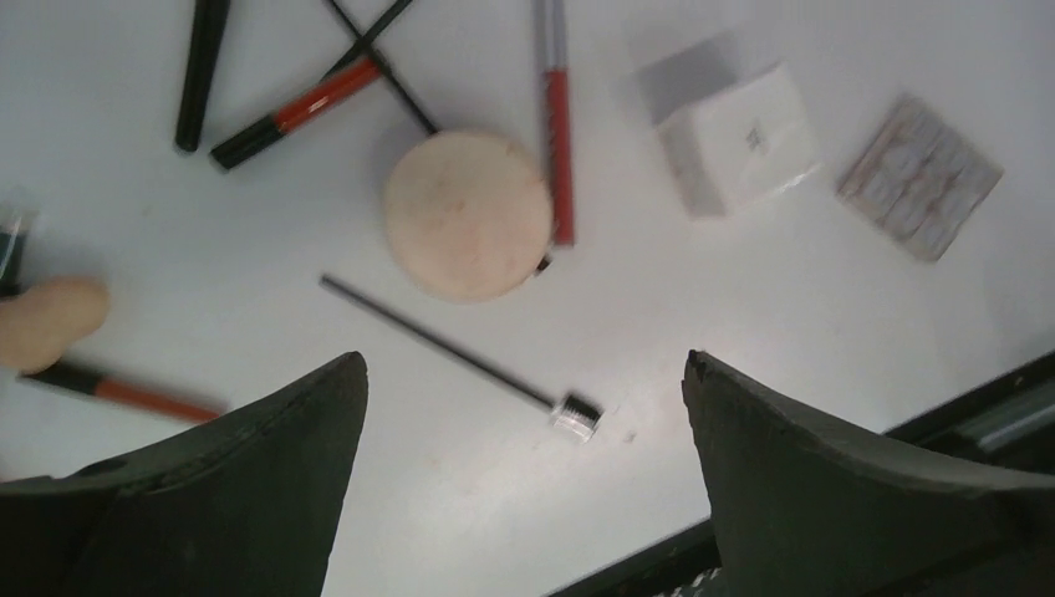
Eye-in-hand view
Q: If the camera image were flipped horizontally, on which side of the peach sponge would the round tan compact appear, left or right?
A: Left
Q: Suppose the peach sponge got nudged directly toward the round tan compact. Would it move to the right or left in the image?
A: Right
